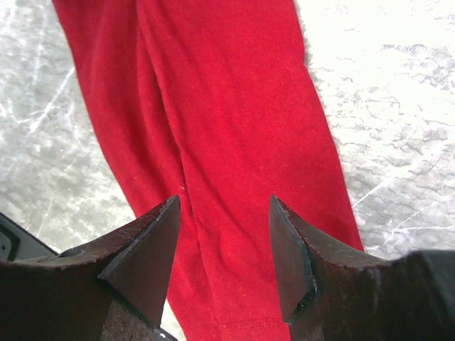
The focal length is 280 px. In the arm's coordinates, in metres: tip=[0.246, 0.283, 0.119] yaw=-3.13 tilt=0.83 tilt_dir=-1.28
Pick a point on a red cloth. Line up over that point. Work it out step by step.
Red cloth: pixel (206, 113)
Spot straight below the gripper: (261, 180)
Gap right in the image ~ -0.048 m
Gap up in the image ~ 0.059 m
Image right, in the arm's axes = (cos(yaw), sin(yaw)) = (cos(-3.13), sin(-3.13)) = (-1.000, -0.012)
Image up, in the arm's axes = (-sin(yaw), cos(yaw)) = (0.012, -1.000)
Move = gap right * image right + gap up * image up = -0.048 * (-1.000, -0.012) + 0.059 * (0.012, -1.000) = (0.049, -0.058) m
Target = tip + move = (0.246, 0.283) + (0.049, -0.058) = (0.295, 0.225) m
Distance to move = sqrt(0.049**2 + (-0.058)**2) = 0.076 m
Already lined up (within 0.02 m)? 0.076 >= 0.02, so no
